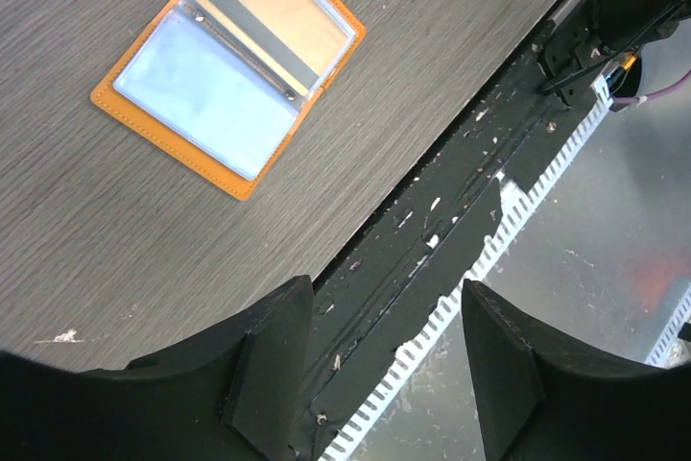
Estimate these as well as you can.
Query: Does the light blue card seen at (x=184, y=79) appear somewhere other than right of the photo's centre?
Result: yes
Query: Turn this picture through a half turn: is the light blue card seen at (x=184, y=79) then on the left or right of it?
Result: right
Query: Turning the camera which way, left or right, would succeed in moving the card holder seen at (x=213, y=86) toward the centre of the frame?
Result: left
